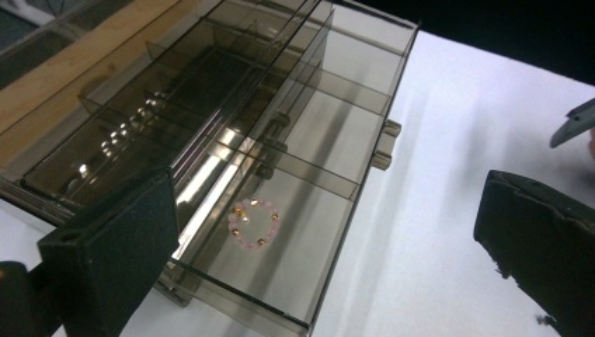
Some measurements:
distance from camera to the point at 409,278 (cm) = 21.6
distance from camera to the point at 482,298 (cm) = 21.3
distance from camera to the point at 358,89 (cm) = 19.4
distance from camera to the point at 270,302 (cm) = 20.1
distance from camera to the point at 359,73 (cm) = 26.4
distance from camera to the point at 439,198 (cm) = 25.4
